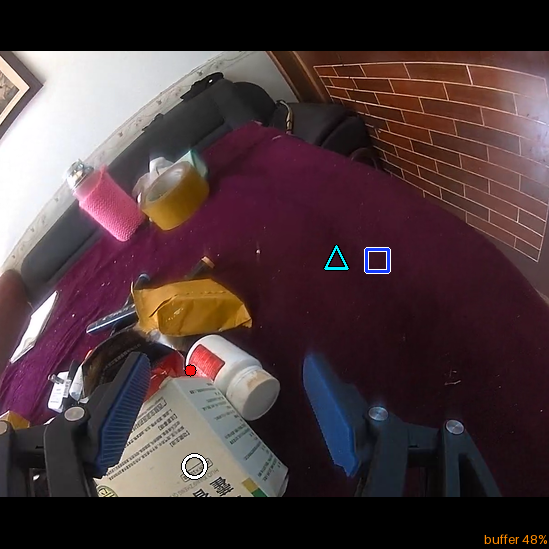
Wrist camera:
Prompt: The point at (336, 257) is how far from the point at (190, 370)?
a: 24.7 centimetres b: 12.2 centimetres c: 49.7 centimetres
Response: b: 12.2 centimetres

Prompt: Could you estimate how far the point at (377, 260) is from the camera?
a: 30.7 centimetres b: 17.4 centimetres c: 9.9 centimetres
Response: b: 17.4 centimetres

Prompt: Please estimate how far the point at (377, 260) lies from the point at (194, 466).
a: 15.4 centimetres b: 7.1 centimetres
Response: a: 15.4 centimetres

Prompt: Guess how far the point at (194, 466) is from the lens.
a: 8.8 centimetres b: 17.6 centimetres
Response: a: 8.8 centimetres

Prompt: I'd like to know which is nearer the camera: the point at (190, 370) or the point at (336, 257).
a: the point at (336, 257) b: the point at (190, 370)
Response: b: the point at (190, 370)

